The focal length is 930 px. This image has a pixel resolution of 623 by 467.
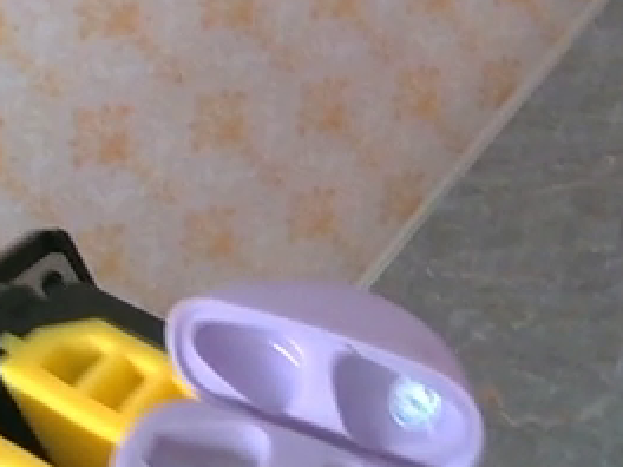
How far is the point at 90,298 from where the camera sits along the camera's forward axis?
18.3 cm

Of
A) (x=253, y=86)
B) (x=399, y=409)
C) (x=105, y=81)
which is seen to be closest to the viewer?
(x=399, y=409)

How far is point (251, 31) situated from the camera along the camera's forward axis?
2.391 feet

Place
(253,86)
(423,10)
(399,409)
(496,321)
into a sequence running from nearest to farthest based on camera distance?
(399,409) < (496,321) < (253,86) < (423,10)

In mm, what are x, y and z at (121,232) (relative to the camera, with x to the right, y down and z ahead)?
(-148, -1, 724)

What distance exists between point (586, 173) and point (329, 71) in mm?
232

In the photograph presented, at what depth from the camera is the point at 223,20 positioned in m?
0.715

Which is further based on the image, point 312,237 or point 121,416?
point 312,237

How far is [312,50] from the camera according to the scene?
75.9 centimetres

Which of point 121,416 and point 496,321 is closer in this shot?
point 121,416

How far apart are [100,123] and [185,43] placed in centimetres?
8.9

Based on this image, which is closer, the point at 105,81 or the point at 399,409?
the point at 399,409

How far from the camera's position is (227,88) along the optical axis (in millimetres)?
732

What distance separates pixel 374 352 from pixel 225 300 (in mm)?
23

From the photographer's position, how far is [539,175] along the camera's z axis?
2.296ft

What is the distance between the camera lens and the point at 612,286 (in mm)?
589

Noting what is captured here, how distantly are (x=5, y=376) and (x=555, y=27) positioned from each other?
0.792m

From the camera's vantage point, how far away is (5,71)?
0.649 m

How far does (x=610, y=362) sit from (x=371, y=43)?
1.168ft

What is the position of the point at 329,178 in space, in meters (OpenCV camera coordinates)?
(0.015, -0.048, 0.800)

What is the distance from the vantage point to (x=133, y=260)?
0.735 meters

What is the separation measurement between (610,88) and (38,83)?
1.414ft

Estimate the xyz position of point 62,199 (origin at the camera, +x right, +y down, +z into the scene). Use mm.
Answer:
(-186, -26, 694)
